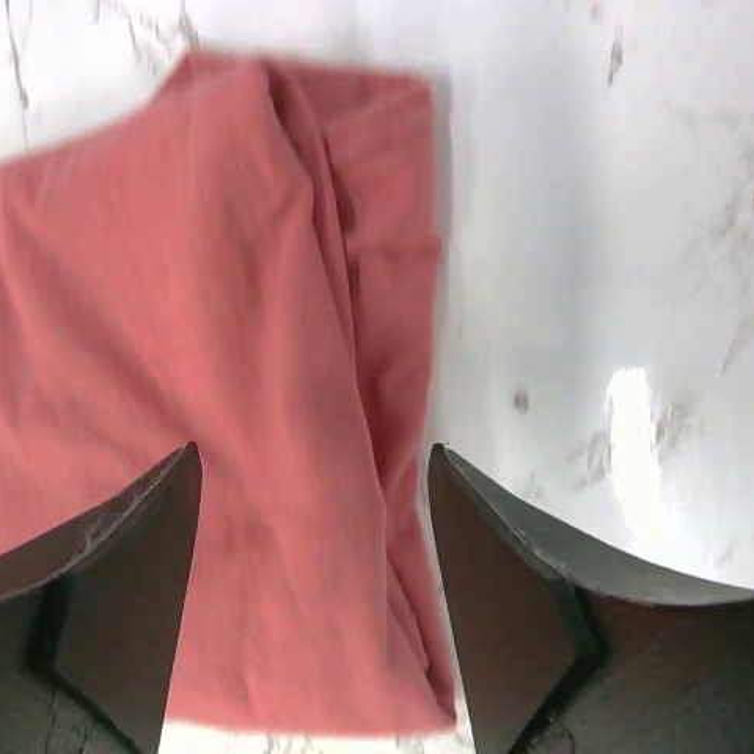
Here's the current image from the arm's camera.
Q: Align with the cloth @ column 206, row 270: left or right?
(a) left
(b) right
A: (a) left
